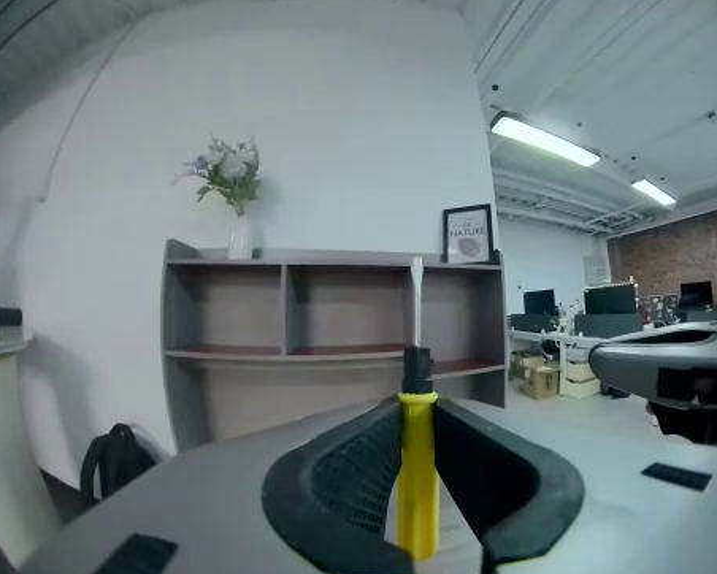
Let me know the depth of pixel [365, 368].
69 centimetres.
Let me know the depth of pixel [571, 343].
209 centimetres.
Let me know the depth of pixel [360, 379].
68 centimetres.
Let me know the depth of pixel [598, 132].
143 centimetres.
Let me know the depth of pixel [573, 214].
325 centimetres.
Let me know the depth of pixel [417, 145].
75 centimetres.
